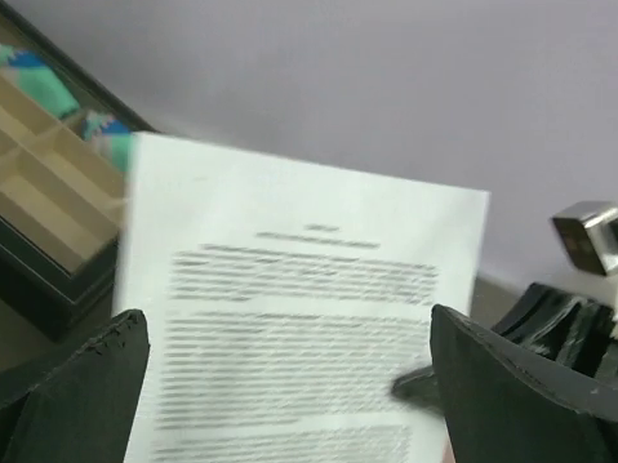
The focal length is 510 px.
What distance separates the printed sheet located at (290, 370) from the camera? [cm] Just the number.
27.4
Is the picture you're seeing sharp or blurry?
It's rather blurry, with soft edges and smeared details.
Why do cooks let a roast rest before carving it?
Resting lets the juices settle back into the meat, so less runs out when it's cut.
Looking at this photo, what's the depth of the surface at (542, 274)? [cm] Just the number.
105.4
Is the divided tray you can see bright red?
No, it's beige inside with a dark edge.
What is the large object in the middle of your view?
A white sheet of printed paper.
